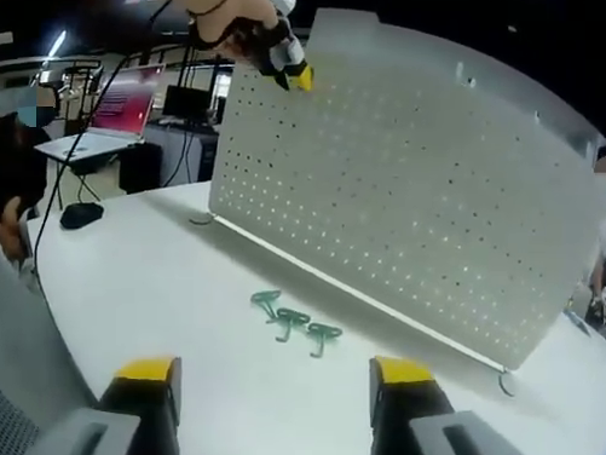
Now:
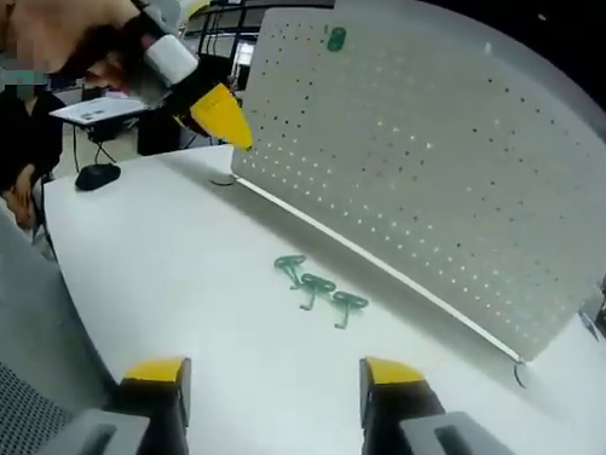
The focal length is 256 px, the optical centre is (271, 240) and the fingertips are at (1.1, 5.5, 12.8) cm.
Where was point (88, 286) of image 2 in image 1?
[75, 321]
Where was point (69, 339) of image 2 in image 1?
[58, 369]
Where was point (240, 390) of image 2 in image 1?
[220, 416]
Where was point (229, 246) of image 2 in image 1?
[207, 284]
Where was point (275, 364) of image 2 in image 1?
[253, 393]
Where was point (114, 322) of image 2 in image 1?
[100, 354]
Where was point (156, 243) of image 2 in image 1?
[139, 282]
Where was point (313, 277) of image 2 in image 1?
[289, 311]
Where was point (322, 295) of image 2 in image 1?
[298, 327]
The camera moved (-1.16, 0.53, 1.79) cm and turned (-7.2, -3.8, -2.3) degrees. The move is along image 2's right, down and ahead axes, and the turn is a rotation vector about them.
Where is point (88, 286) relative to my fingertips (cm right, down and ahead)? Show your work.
Match in image 1: (75, 321)
Lens distortion: too large to triangulate
Depth by eye ≈ 23.1 cm
Right of the camera ≈ -20.6 cm
Down from the camera ≈ 5.2 cm
Offset = (right, down, depth) − fingertips = (-20.6, 5.2, 23.1) − (1.1, 5.5, 12.8) = (-21.7, -0.3, 10.3) cm
Between the fingers? no
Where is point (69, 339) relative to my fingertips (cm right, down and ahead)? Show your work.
Match in image 1: (58, 369)
Lens distortion: too large to triangulate
Depth by eye ≈ 17.4 cm
Right of the camera ≈ -19.4 cm
Down from the camera ≈ 9.5 cm
Offset = (right, down, depth) − fingertips = (-19.4, 9.5, 17.4) − (1.1, 5.5, 12.8) = (-20.5, 4.0, 4.6) cm
Between the fingers? no
